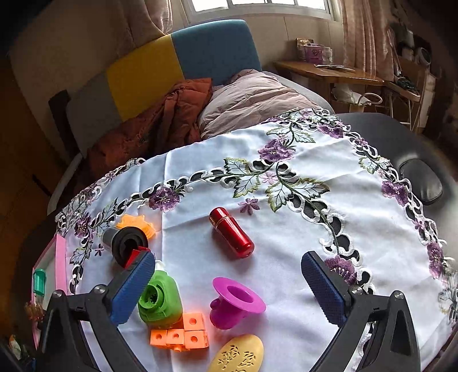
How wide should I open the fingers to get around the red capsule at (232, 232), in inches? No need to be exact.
1 in
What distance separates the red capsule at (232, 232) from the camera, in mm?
198 mm
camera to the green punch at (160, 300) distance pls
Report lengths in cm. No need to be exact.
15 cm
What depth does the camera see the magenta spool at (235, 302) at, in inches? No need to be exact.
5 in
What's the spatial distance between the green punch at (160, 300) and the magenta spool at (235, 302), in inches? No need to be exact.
3 in
